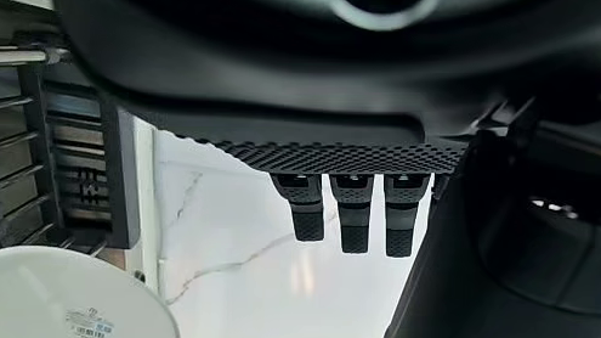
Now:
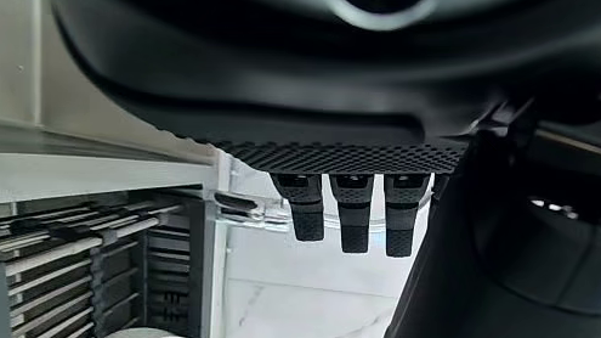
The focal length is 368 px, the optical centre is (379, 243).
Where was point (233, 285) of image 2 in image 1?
[166, 171]
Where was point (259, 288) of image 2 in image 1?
[196, 177]
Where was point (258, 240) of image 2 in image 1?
hidden
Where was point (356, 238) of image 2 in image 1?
on the gripper
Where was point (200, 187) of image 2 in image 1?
hidden
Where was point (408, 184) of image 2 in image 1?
on the gripper
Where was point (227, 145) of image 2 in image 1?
on the gripper
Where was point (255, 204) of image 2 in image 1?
hidden
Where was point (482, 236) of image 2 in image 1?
on the gripper
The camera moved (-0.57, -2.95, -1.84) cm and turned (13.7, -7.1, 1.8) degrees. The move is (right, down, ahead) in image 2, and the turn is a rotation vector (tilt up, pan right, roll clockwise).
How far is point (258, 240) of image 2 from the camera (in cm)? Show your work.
Same point in image 1: hidden, so can't triangulate
Depth by eye ~ 60.4 cm
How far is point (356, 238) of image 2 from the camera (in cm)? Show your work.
Same point in image 1: it moves with the camera, so can't triangulate
Depth by eye ~ 19.8 cm
